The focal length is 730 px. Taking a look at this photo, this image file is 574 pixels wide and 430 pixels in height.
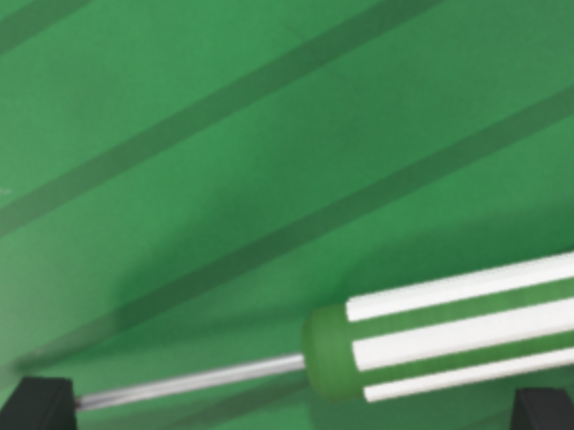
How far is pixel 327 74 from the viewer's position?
132 mm

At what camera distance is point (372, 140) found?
136mm

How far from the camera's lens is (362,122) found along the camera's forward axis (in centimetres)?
13.5

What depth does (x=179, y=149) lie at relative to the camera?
0.14 m

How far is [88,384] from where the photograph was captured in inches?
6.25

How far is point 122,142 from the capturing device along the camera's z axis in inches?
5.47

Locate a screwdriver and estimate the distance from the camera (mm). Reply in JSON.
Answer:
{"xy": [451, 331], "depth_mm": 128}

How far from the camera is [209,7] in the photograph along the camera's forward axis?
0.423 feet

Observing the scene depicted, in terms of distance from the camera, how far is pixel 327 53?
0.13m
